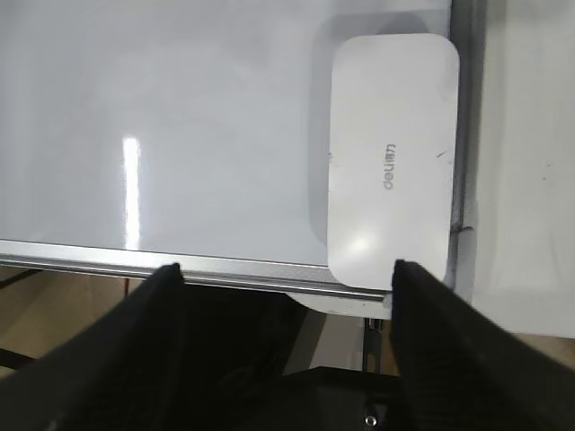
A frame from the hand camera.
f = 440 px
Q1. The white eraser at pixel (391, 153) is how far from the camera? Round it.
A1. Approximately 22 cm.

Q2. Can you tell how far the spot at pixel (535, 317) is from the camera? Round it.
A2. Approximately 26 cm.

Q3. Would you say the spot at pixel (124, 332) lies more than 10 cm from where the camera is? True or false?
A3. False.

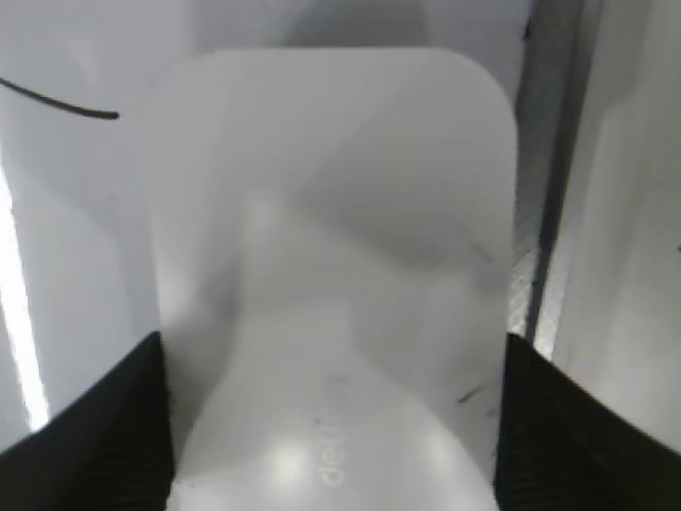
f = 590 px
Q4. The spot at pixel (141, 435) is how far from the camera? Round it.
A4. Approximately 10 cm.

Q5. Can you tell how far the spot at pixel (200, 426) is from the camera? Round it.
A5. Approximately 11 cm.

Q6. Would you say the eraser at pixel (335, 244) lies more than 6 cm from where the camera is? True or false?
A6. True.

